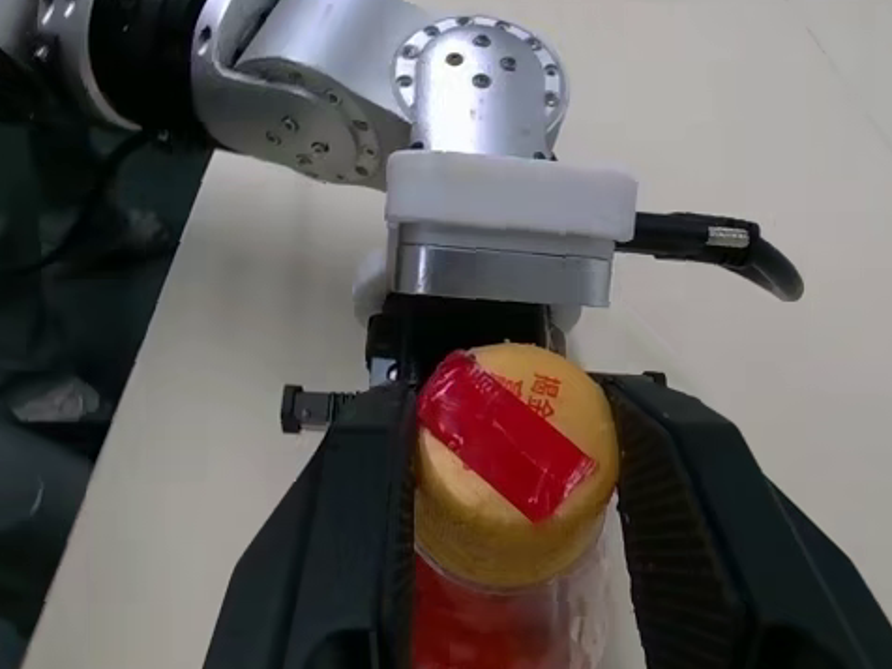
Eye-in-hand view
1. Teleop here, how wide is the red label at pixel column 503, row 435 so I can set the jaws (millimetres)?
12
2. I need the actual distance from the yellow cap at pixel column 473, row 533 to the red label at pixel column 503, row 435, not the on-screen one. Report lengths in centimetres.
1.2
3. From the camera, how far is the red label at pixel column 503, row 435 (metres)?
0.089
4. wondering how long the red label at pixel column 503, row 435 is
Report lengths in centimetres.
2.3
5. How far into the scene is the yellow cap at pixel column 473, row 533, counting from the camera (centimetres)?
8.8
